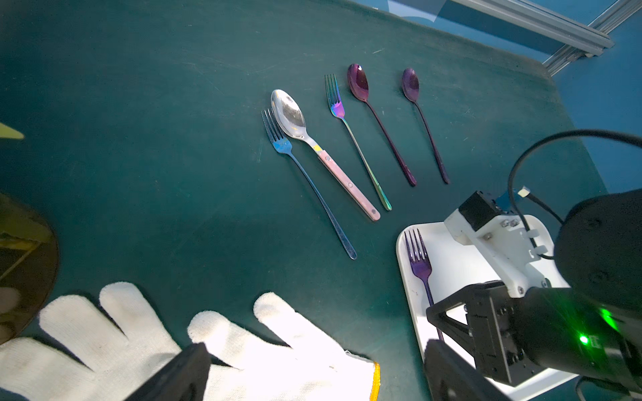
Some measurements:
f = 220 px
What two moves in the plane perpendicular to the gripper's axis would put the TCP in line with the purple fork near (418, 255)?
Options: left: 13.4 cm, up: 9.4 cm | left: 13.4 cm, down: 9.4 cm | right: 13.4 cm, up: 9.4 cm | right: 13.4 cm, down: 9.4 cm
right: 13.4 cm, down: 9.4 cm
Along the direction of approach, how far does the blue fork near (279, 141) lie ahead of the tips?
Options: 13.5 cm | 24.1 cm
24.1 cm
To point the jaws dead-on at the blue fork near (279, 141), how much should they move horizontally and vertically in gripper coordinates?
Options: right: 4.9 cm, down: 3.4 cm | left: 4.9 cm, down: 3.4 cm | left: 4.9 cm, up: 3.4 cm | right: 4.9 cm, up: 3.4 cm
left: 4.9 cm, up: 3.4 cm
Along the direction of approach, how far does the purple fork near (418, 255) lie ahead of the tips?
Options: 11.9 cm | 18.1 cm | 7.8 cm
18.1 cm
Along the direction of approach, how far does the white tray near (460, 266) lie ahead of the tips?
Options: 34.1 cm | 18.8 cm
18.8 cm
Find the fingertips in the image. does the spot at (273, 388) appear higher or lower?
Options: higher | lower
lower
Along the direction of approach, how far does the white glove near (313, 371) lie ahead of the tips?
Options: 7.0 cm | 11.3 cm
7.0 cm
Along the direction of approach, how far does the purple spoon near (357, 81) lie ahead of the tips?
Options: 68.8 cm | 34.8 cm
34.8 cm
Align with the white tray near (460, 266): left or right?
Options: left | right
right
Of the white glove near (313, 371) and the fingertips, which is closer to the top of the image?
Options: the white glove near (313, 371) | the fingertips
the fingertips
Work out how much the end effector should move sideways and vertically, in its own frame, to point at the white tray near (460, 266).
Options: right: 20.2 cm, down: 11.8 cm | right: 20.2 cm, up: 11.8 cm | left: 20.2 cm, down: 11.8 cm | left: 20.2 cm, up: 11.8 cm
right: 20.2 cm, down: 11.8 cm
